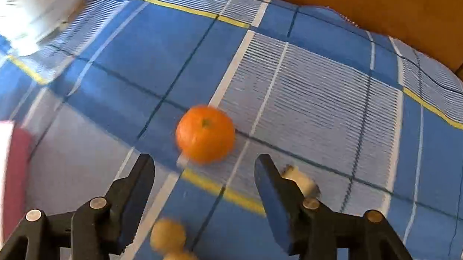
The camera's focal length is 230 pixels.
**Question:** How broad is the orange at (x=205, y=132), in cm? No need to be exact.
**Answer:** 4 centimeters wide.

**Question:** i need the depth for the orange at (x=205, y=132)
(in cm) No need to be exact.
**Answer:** 15 centimeters.

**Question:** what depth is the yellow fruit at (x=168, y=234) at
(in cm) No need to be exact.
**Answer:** It's about 13 centimeters away.

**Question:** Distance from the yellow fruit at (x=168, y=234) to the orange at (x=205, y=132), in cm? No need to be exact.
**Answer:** Just about 7 centimeters.

